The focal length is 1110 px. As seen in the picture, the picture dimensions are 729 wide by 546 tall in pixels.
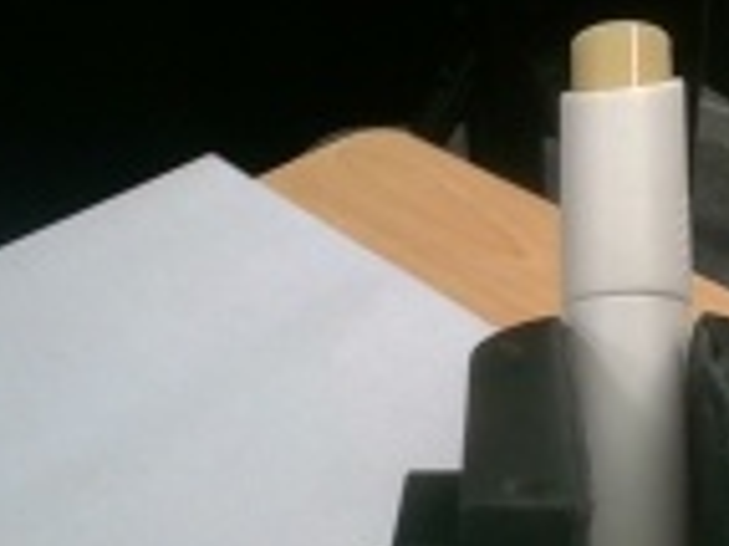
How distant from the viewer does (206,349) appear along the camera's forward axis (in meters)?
0.416

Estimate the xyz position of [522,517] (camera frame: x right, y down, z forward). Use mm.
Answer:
(11, 17, 74)

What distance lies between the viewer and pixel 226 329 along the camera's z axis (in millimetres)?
424

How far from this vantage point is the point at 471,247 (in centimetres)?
48.5

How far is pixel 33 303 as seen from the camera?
452mm

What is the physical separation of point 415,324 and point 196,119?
2.494 ft

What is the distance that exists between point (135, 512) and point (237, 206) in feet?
0.568

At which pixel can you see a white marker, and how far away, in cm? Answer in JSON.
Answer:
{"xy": [629, 278], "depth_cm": 9.5}

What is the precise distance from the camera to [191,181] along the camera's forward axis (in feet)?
1.691

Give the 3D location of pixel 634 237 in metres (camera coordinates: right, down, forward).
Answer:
(0.024, -0.003, 0.096)

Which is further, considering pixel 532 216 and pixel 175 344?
pixel 532 216

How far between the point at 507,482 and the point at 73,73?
3.234 ft

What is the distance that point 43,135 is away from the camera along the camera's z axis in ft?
3.299

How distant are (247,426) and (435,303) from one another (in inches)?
3.45

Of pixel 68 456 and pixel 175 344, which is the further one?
pixel 175 344

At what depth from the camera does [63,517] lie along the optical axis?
1.168 feet

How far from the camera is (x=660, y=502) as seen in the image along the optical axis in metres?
0.089

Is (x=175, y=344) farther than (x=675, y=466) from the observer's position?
Yes
